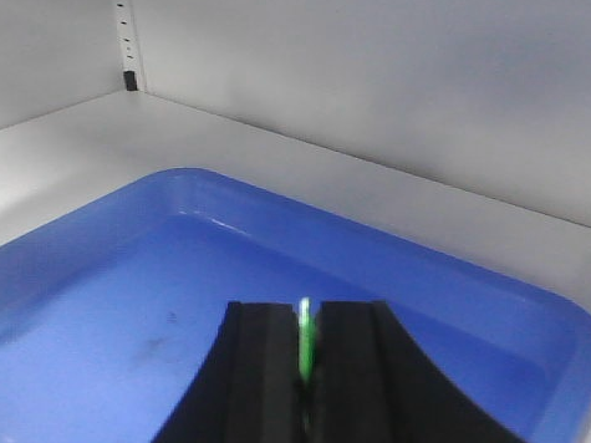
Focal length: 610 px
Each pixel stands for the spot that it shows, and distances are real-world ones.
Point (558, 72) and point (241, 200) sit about 23.4 centimetres from each other.
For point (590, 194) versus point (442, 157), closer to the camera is point (590, 194).
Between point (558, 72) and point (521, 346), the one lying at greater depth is point (558, 72).
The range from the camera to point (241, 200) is 43.6 centimetres.
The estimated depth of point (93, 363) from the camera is 33.4 centimetres.
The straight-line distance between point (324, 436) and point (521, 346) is 26.5 centimetres.
